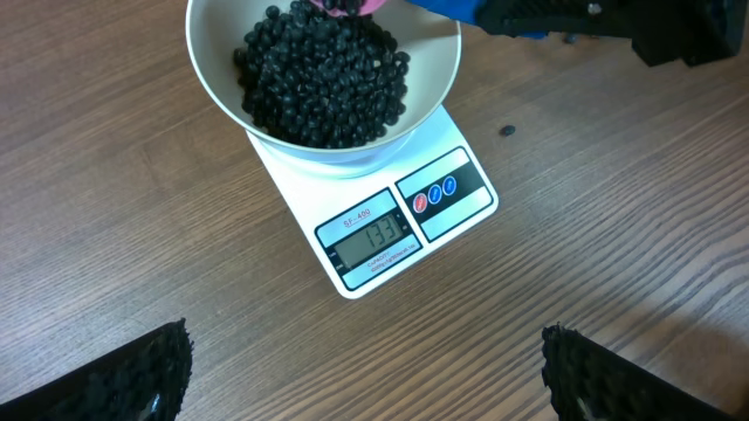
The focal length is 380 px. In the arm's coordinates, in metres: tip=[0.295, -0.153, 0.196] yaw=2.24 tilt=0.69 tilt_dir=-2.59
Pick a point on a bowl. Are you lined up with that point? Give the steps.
Bowl: at (222, 19)
Where the gripper would land, going straight down: (347, 314)
Gap right in the picture ≈ -0.091 m
Gap up in the picture ≈ 0.193 m
Picture right, in the arm's axes = (cos(yaw), sin(yaw)) = (cos(2.24), sin(2.24)) = (-0.620, 0.784)
Picture up, in the arm's axes = (-sin(yaw), cos(yaw)) = (-0.784, -0.620)
Move = gap right × picture right + gap up × picture up = -0.091 × (-0.620, 0.784) + 0.193 × (-0.784, -0.620) = (-0.095, -0.191) m
Target = tip + move = (0.295, -0.153) + (-0.095, -0.191) = (0.200, -0.344) m
Distance to move = √((-0.095)² + (-0.191)²) = 0.213 m
Lined up (within 0.02 m)? 0.213 ≥ 0.02, so no
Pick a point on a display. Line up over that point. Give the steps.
Display: at (378, 235)
Where the gripper would land, going straight down: (347, 314)
Gap right in the picture ≈ 0.022 m
Gap up in the picture ≈ 0.060 m
Picture right, in the arm's axes = (cos(yaw), sin(yaw)) = (cos(2.24), sin(2.24)) = (-0.620, 0.784)
Picture up, in the arm's axes = (-sin(yaw), cos(yaw)) = (-0.784, -0.620)
Move = gap right × picture right + gap up × picture up = 0.022 × (-0.620, 0.784) + 0.060 × (-0.784, -0.620) = (-0.061, -0.020) m
Target = tip + move = (0.295, -0.153) + (-0.061, -0.020) = (0.234, -0.173) m
Distance to move = √((-0.061)² + (-0.020)²) = 0.064 m
Lined up already (within 0.02 m)? 0.064 ≥ 0.02, so no
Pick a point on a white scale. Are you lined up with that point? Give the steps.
White scale: at (383, 208)
Where the gripper would land, going straight down: (347, 314)
Gap right in the picture ≈ 0.025 m
Gap up in the picture ≈ 0.081 m
Picture right, in the arm's axes = (cos(yaw), sin(yaw)) = (cos(2.24), sin(2.24)) = (-0.620, 0.784)
Picture up, in the arm's axes = (-sin(yaw), cos(yaw)) = (-0.784, -0.620)
Move = gap right × picture right + gap up × picture up = 0.025 × (-0.620, 0.784) + 0.081 × (-0.784, -0.620) = (-0.079, -0.031) m
Target = tip + move = (0.295, -0.153) + (-0.079, -0.031) = (0.216, -0.184) m
Distance to move = √((-0.079)² + (-0.031)²) = 0.085 m
Lined up (within 0.02 m)? 0.085 ≥ 0.02, so no
